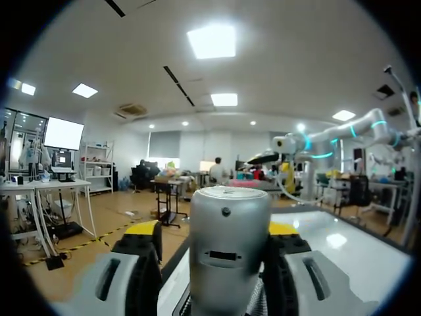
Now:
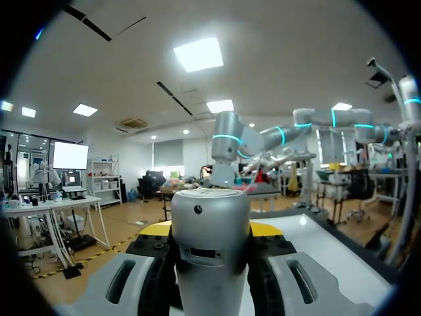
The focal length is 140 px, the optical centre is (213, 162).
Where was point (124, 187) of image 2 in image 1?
[117, 176]
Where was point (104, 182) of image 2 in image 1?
[97, 168]
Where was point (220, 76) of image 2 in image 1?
[230, 68]
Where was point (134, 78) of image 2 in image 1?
[140, 59]
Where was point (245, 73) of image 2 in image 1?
[255, 68]
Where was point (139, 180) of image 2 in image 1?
[132, 169]
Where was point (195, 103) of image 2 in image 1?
[199, 94]
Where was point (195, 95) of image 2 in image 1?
[201, 85]
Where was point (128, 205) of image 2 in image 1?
[119, 194]
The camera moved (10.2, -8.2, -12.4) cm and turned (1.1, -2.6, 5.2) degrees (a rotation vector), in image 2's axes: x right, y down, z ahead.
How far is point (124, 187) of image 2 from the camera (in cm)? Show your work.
Same point in image 1: (117, 176)
Lens distortion: too large to triangulate
Depth by eye ≈ 432.8 cm
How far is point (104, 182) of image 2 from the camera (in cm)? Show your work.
Same point in image 1: (97, 168)
Lens distortion: too large to triangulate
Depth by eye ≈ 336.3 cm
